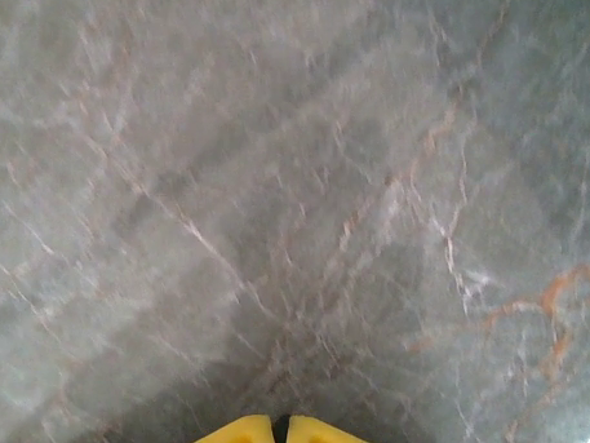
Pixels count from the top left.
As far as I can tell, pixel column 276, row 202 is 13.1 cm from the camera.
The camera sees pixel column 267, row 43 at a depth of 12.7 cm.
The Euclidean distance from pixel column 119, row 200 to pixel column 267, row 43 measures 5.6 cm.
The image puts pixel column 340, row 89 at a depth of 12.7 cm.
